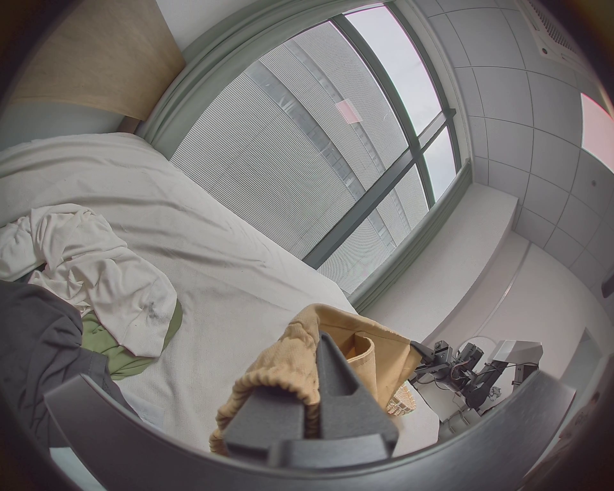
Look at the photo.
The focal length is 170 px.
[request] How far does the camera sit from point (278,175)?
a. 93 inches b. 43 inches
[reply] b. 43 inches
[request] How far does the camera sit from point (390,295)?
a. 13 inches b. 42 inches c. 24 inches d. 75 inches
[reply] d. 75 inches
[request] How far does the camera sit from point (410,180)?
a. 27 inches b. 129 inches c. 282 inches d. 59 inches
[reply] d. 59 inches
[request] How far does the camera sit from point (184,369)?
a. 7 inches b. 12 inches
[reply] a. 7 inches
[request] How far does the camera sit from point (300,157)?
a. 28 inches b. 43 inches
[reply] b. 43 inches
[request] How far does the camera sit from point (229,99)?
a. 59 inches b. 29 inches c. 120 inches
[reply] b. 29 inches
